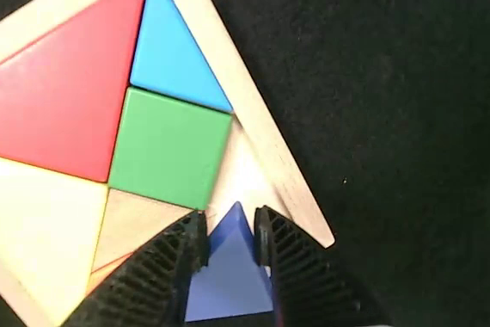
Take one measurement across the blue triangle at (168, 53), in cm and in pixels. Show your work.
Real span ≈ 2.4 cm
Edges: (130, 75), (193, 40)
Apparent span = √((193 - 130)² + (75 - 40)²) = 72 px
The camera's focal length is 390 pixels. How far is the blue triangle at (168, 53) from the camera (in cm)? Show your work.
Distance = focal length × real span / apparent span = 390 × 2.4 / 72 = 13.0 cm
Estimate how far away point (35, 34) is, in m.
0.127
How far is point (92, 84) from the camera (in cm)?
13.3
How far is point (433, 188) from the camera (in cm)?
15.3
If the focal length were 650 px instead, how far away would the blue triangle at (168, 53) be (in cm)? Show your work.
Distance = focal length × real span / apparent span = 650 × 2.4 / 72 = 21.7 cm
